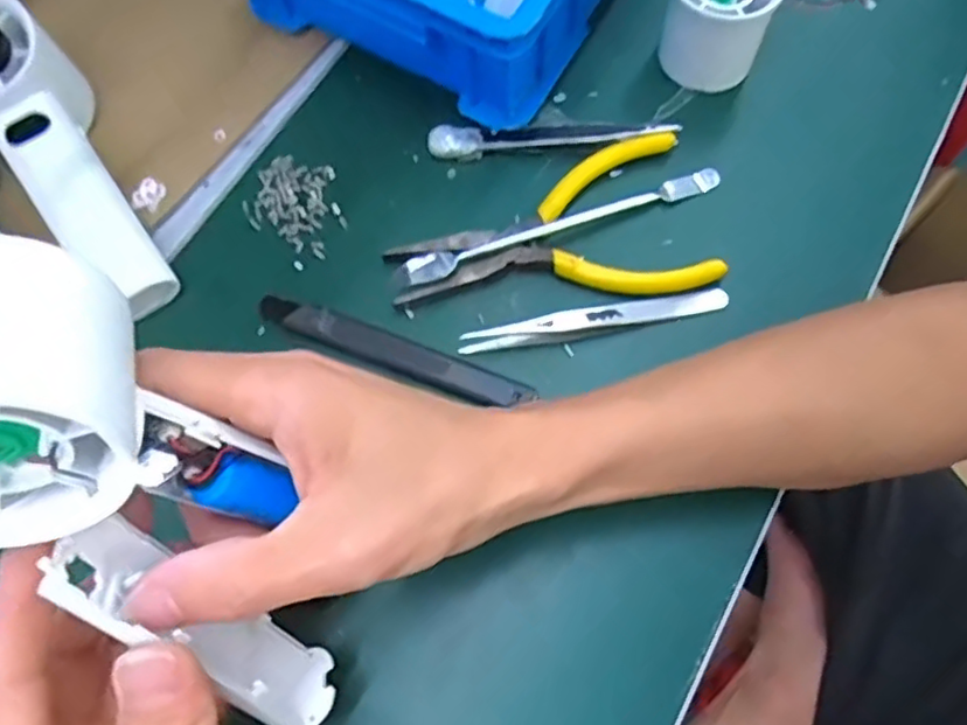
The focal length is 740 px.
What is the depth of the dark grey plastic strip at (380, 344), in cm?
32.9
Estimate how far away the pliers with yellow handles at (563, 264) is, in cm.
34.9
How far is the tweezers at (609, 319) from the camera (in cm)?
33.4
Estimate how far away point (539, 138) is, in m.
0.361
